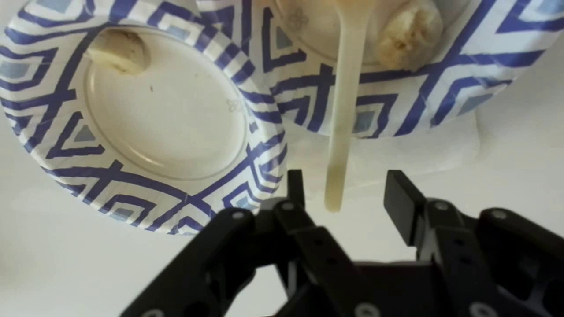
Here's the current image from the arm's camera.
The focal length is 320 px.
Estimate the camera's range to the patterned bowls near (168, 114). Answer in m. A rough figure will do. 0.20 m
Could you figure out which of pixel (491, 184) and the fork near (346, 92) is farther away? pixel (491, 184)
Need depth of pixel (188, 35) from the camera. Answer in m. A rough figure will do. 0.13 m
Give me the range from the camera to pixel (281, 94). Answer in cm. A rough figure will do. 16 cm
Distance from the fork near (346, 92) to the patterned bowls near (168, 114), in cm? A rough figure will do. 11 cm
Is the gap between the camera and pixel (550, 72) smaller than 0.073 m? no
